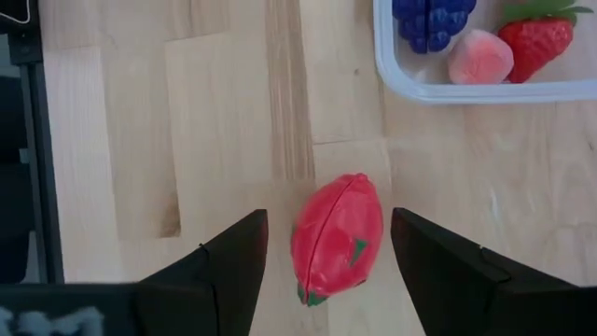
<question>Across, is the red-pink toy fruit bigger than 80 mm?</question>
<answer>No.</answer>
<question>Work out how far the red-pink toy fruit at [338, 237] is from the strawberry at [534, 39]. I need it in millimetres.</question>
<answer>143 mm.</answer>
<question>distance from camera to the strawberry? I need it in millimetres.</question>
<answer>153 mm.</answer>
